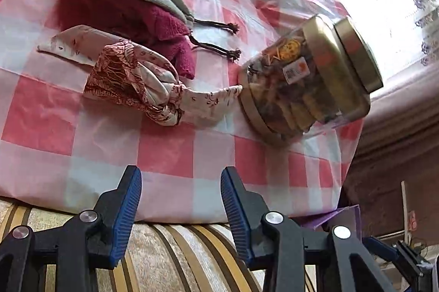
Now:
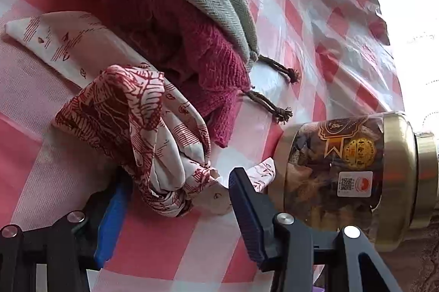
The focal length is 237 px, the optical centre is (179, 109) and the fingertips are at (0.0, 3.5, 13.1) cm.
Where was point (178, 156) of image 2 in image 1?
[158, 81]
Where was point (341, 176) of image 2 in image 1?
[284, 71]
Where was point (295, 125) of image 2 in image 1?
[249, 59]
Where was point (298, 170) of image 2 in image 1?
[257, 83]
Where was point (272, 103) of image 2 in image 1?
[222, 48]
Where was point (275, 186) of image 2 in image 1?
[247, 101]
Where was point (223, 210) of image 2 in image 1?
[206, 113]
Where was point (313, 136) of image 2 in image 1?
[263, 60]
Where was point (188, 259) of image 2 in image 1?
[199, 161]
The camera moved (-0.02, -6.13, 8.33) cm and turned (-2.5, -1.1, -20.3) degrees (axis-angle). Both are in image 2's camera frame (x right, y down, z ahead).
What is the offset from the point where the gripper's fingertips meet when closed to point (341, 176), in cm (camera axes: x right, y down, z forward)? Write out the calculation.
In image 1: (284, 71)
Lens distortion: too large to triangulate
Estimated depth ≈ 15.1 cm
Right of the camera ≈ 12.9 cm
Down from the camera ≈ 5.4 cm
From the fingertips = (right, down, depth) - fingertips = (12.9, 5.4, 15.1) - (0.0, 3.5, 13.1) = (12.9, 1.9, 2.0) cm
Between the fingers? no
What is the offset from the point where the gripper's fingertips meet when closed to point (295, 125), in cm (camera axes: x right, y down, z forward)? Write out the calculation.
In image 1: (249, 59)
Lens distortion: significant, but it mostly cancels in the depth
Corrected for the turn = (249, 59) rotated by (2.5, 1.1, 20.3) degrees = (270, 77)
Shift in y = 77 - 125 = -48 px
Pixels from centre = 77 - 109 = -32 px
Depth = (focal length * move down - pixels from centre * move ahead) / shift = (237 * (-6.13) - (-32) * 8.33) / (-48) = (-1452.81 - (-266.56)) / (-48) = -1186.25 / (-48) = 24.7 cm
Right of the camera ≈ 13.3 cm
Down from the camera ≈ 1.8 cm
From the fingertips = (right, down, depth) - fingertips = (13.3, 1.8, 24.7) - (0.0, 3.5, 13.1) = (13.3, -1.7, 11.6) cm
Between the fingers? no
